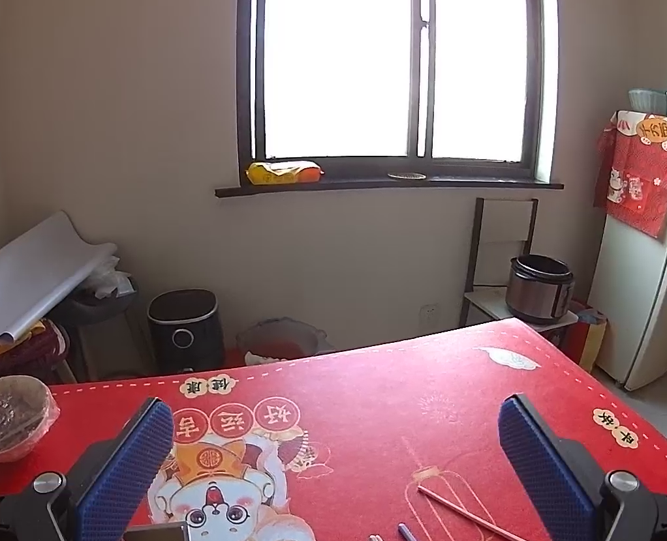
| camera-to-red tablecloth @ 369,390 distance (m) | 0.66 |
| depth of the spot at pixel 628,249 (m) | 1.58 |
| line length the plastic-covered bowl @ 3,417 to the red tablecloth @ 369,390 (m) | 0.61 |
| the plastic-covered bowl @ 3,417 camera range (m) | 0.43 |
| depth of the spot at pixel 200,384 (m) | 0.66 |
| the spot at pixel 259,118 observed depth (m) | 1.33 |
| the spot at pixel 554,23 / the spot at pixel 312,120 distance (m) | 1.28 |
